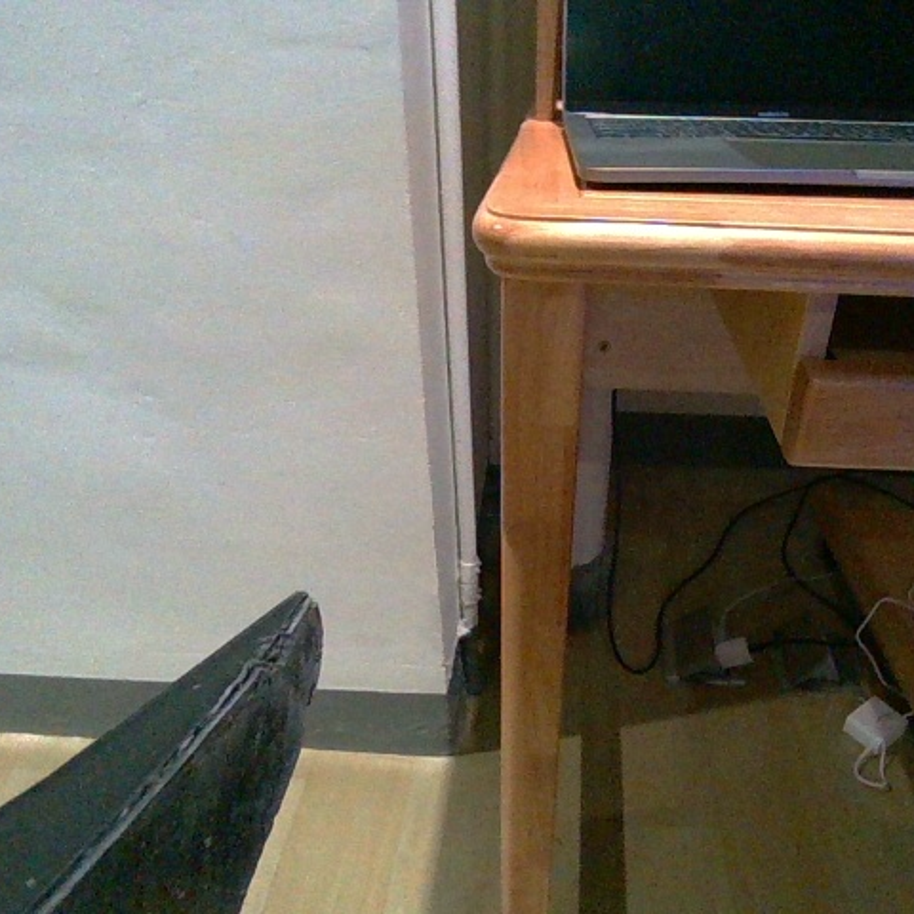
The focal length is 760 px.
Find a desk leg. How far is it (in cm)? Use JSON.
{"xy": [543, 313], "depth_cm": 33.4}
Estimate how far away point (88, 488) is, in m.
0.755
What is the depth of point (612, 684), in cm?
104.3
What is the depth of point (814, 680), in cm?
104.0
